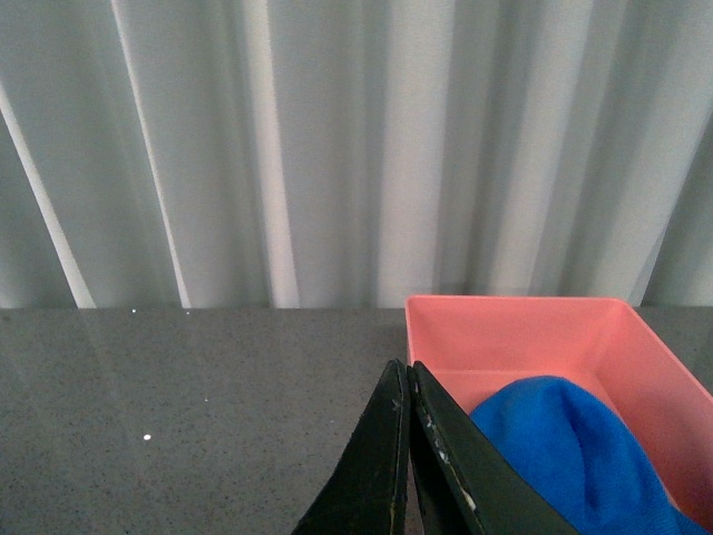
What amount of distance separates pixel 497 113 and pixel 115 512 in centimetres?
59.1

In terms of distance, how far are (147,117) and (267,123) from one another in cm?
14.0

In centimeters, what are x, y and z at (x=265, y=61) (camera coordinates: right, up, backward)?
(-10.3, 23.8, -49.7)

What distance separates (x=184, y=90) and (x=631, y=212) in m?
0.594

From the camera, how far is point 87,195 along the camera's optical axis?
1.980 ft

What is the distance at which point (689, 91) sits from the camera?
498 mm

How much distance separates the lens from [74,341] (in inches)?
23.96

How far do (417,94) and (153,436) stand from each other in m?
0.483

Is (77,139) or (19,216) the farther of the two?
(19,216)

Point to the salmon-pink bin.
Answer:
(524,333)

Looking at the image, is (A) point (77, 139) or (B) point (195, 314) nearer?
(A) point (77, 139)

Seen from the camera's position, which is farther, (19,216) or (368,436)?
(19,216)

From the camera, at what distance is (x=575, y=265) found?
0.683 metres

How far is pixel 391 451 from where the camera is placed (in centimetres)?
7.0

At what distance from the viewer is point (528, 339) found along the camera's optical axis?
528 millimetres

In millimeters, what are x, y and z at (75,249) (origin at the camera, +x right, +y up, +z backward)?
(-398, 34, -622)

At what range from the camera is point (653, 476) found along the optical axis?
1.096 feet

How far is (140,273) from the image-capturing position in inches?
27.66

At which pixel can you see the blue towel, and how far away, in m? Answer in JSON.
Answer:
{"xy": [575, 451], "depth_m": 0.344}
